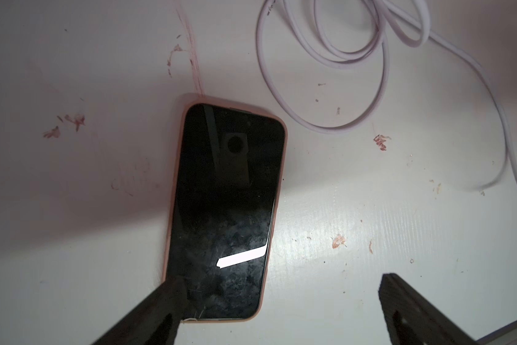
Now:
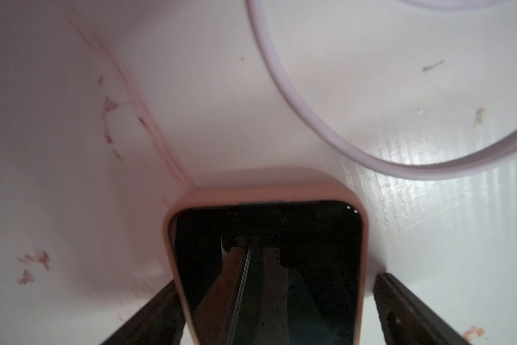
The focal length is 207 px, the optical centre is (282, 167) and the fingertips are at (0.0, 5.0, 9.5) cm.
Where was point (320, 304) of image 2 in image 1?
[259, 179]
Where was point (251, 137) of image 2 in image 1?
[241, 87]
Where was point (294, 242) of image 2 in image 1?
[251, 137]
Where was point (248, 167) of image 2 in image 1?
[235, 101]
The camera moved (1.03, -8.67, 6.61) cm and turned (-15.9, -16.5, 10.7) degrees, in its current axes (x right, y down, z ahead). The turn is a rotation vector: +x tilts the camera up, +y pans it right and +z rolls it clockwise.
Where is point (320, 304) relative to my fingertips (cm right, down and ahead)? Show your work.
Match in image 1: (259, 179)
Lens distortion: small
Without the rotation = (259, 179) rotated by (15.9, 16.5, -10.7) degrees = (316, 119)
Parallax in y = 119 - 304 = -185 px
Pixels from centre = 119 - 167 = -48 px
Depth = (focal length * move down - pixels from centre * move ahead) / parallax = (207 * (-8.67) - (-48) * 6.61) / (-185) = (-1794.69 - (-317.28)) / (-185) = -1477.41 / (-185) = 8.0 cm
Right of the camera ~ 1.4 cm
Down from the camera ~ 4.9 cm
Offset = (right, down, depth) - fingertips = (1.4, 4.9, 8.0) - (0.0, 5.0, 9.5) = (1.4, -0.1, -1.5) cm
If I closed now, would that point be between the fingertips? yes
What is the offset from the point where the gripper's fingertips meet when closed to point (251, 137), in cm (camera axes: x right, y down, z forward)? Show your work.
Match in image 1: (241, 87)
Lens distortion: small, but non-square pixels can throw off triangulation
Depth by eye ~ 7.6 cm
Right of the camera = (x - centre x) * depth / focal length = (251 - 282) * 7.6 / 207 = -1.1 cm
Down from the camera = (y - centre y) * depth / focal length = (137 - 167) * 7.6 / 207 = -1.1 cm
Offset = (right, down, depth) - fingertips = (-1.1, -1.1, 7.6) - (0.0, 5.0, 9.5) = (-1.1, -6.1, -1.9) cm
If I closed now, would that point be between the fingertips? no
